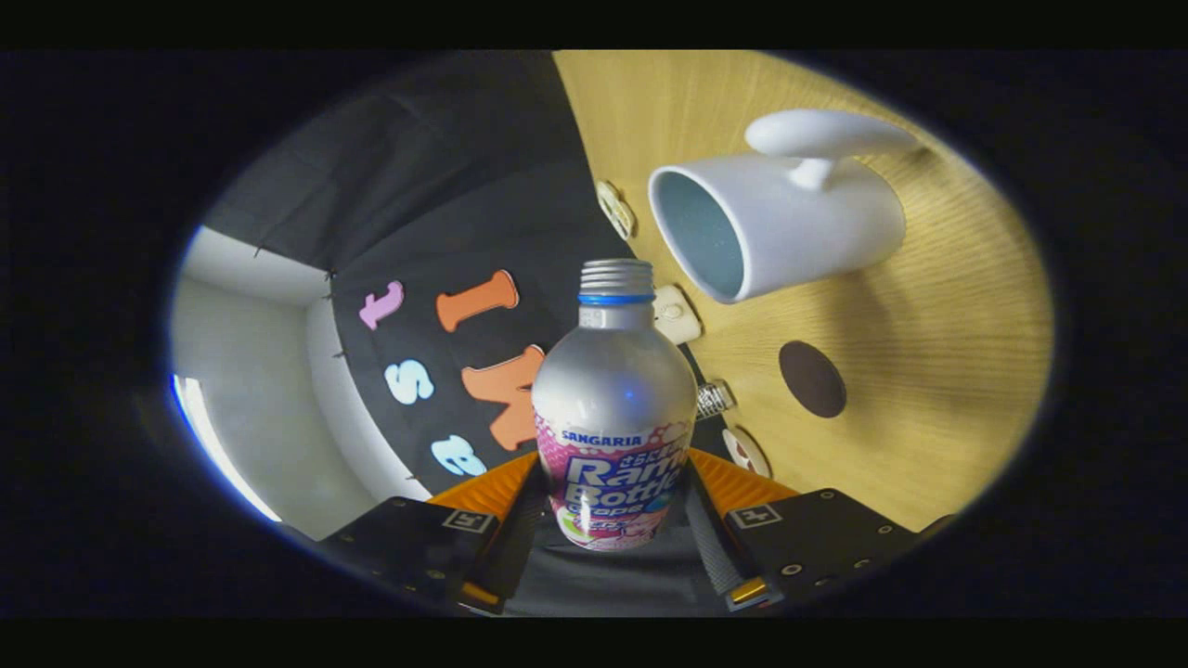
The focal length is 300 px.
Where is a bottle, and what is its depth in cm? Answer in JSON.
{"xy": [613, 386], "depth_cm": 9.4}
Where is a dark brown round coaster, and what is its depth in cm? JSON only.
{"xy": [806, 367], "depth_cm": 23.5}
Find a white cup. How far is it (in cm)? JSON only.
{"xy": [777, 221], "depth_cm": 7.9}
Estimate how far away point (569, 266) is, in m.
0.87
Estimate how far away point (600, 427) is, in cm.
9.3
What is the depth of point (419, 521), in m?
0.07
